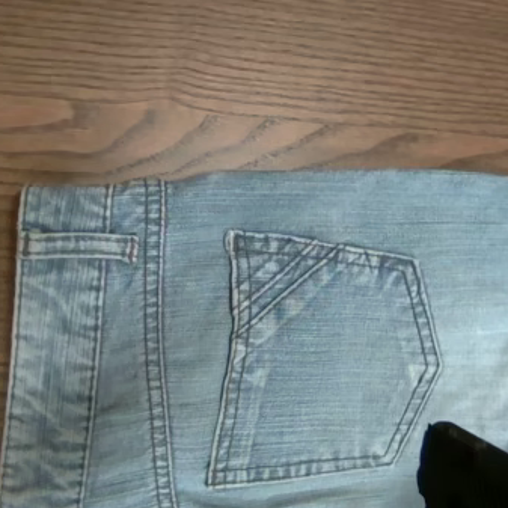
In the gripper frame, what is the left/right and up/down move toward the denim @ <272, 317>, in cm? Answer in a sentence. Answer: To line the gripper up with the denim @ <272, 317> in its own frame, it should move 4.0 cm right and 6.6 cm down.
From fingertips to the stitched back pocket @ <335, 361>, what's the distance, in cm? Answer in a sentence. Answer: The distance separating the stitched back pocket @ <335, 361> from the fingertips is 19.0 cm.
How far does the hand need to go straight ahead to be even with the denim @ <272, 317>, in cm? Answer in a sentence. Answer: The approach-axis offset between the TCP and the denim @ <272, 317> is 15.1 cm.
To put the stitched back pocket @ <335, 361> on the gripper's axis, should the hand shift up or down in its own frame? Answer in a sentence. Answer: In the gripper's frame, the vertical direction toward the stitched back pocket @ <335, 361> is down.
